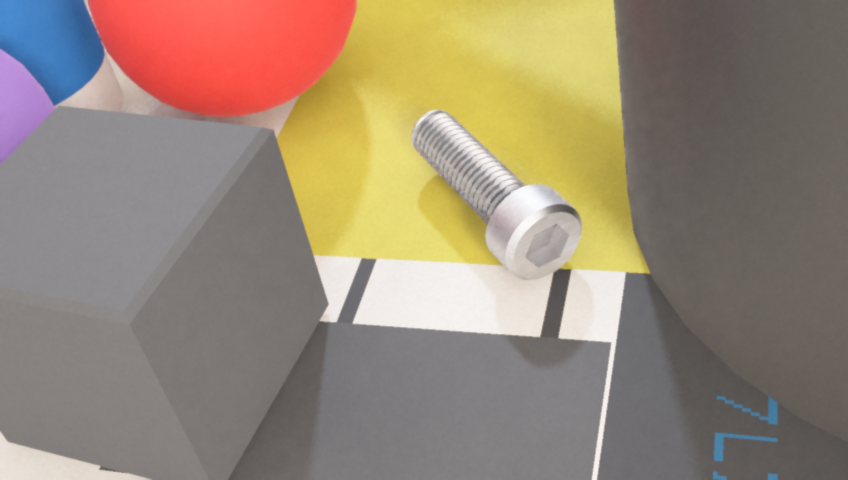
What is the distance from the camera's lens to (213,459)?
18.7 cm

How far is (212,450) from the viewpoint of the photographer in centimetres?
18.6

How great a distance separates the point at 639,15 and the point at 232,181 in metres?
0.074

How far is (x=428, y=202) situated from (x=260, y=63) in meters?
0.053

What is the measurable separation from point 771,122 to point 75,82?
0.191m

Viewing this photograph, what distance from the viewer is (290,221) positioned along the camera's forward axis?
201 mm

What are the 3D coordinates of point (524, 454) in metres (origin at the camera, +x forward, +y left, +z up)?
(0.188, -0.018, -0.039)

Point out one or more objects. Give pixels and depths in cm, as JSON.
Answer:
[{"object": "cube", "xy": [149, 290], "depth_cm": 16.3}]

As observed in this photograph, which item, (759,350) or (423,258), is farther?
(423,258)

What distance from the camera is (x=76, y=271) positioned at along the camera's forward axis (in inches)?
6.62

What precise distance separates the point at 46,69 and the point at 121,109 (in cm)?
3.1

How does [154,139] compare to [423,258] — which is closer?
[154,139]

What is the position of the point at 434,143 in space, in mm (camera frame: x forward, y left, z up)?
(239, -2, 22)

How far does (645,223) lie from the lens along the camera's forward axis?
0.684 feet

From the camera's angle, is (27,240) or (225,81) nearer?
(27,240)

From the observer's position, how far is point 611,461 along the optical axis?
18.4cm

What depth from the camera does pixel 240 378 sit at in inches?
7.55

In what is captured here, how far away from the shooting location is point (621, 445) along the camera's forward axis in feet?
0.610
